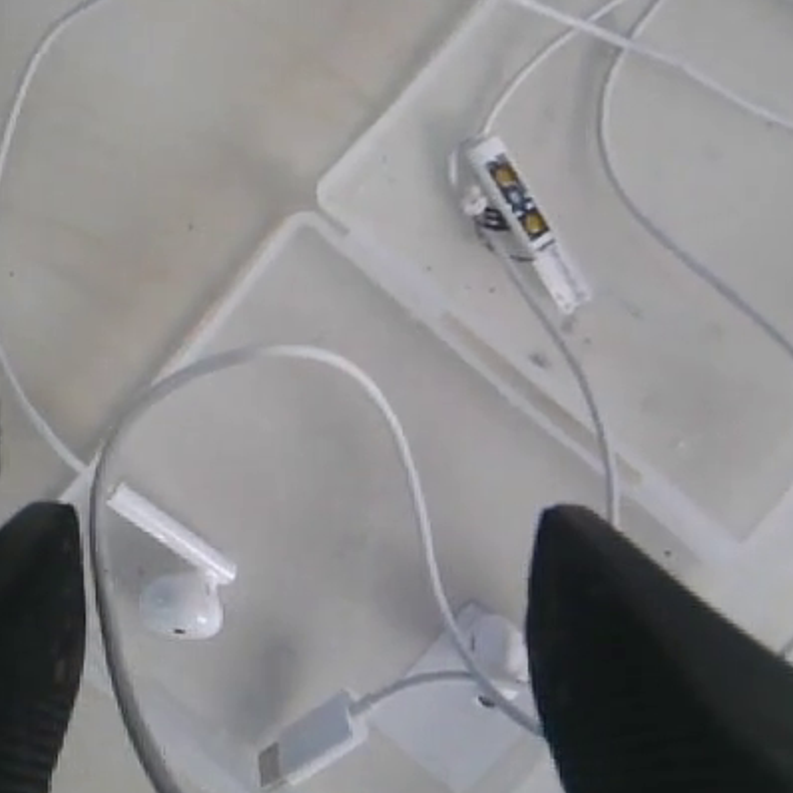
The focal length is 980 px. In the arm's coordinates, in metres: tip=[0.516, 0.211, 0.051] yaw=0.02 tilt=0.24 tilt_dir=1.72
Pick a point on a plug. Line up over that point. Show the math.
Plug: pixel (311, 734)
Spot straight below the gripper: (316, 436)
Gap right in the image ≈ 0.000 m
Gap up in the image ≈ -0.054 m
Image right, in the arm's axes = (cos(yaw), sin(yaw)) = (cos(0.02), sin(0.02)) = (1.000, 0.020)
Image up, in the arm's axes = (-sin(yaw), cos(yaw)) = (-0.020, 1.000)
Move = gap right × image right + gap up × image up = 0.000 × (1.000, 0.020) + (-0.054) × (-0.020, 1.000) = (0.001, -0.054) m
New position = tip + move = (0.516, 0.211) + (0.001, -0.054) = (0.517, 0.157) m
Length of the move = √(0.001² + (-0.054)²) = 0.054 m
Lined up to begin with (within 0.02 m)? 0.054 ≥ 0.02, so no
